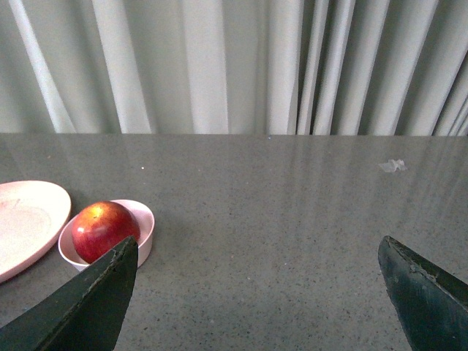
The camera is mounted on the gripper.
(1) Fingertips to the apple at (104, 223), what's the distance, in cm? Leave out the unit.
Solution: 29.0
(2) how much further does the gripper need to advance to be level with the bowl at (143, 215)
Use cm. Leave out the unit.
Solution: 25.7
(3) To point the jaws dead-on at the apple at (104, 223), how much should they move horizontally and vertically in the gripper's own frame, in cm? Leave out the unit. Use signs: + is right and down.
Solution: (-16.1, 14.6)
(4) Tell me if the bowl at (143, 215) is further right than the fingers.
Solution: No
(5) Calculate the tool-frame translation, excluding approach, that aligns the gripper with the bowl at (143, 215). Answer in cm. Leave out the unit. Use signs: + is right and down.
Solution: (-13.8, 18.3)
